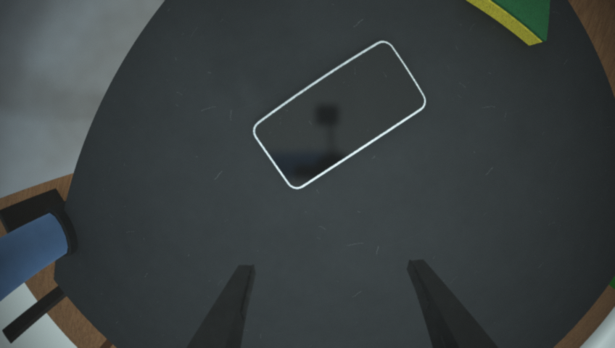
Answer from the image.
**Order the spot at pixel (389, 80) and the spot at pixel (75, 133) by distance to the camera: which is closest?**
The spot at pixel (389, 80)

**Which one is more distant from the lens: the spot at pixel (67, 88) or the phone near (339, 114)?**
The spot at pixel (67, 88)

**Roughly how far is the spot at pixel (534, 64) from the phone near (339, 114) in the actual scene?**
24.2 cm

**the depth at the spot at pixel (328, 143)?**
22.0 cm

